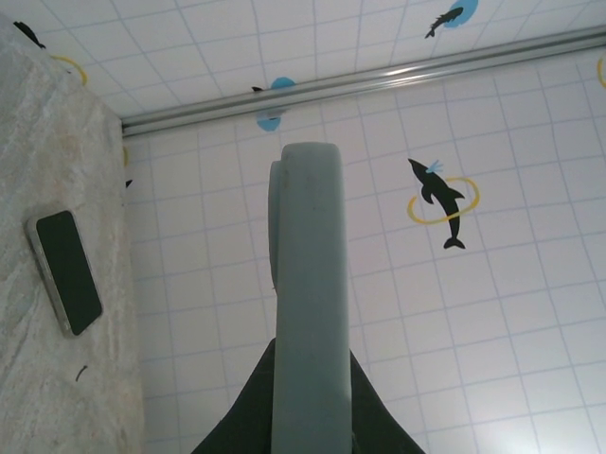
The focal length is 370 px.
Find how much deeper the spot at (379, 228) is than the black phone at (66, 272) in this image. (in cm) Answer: 24.5cm
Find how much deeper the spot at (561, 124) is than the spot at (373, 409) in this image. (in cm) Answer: 63.6cm
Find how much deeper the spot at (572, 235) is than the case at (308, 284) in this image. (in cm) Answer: 59.8cm
